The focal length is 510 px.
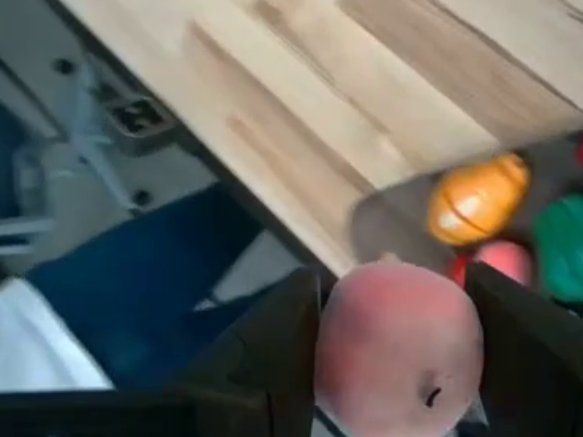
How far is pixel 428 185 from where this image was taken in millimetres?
320

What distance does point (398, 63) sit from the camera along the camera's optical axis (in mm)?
316

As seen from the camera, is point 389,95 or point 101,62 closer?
point 389,95

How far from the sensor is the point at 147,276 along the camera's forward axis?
585mm

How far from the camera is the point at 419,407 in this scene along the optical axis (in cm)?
8.5

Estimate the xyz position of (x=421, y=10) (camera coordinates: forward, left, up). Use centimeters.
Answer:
(29.3, -7.7, 12.4)

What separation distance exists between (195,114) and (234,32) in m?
0.10

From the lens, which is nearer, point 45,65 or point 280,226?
point 280,226

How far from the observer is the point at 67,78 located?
2.19 meters

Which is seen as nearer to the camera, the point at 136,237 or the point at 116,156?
the point at 136,237

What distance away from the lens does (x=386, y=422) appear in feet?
0.28

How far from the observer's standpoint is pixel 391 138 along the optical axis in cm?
34.2

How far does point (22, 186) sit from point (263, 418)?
6.013 feet

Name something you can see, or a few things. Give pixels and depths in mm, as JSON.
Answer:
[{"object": "pink peach-like fruit", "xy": [398, 351], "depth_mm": 84}]

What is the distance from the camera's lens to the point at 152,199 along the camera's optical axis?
2.18 meters

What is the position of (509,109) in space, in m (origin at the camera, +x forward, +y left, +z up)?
(0.281, -0.126, 0.063)

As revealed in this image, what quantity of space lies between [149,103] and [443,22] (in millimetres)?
289
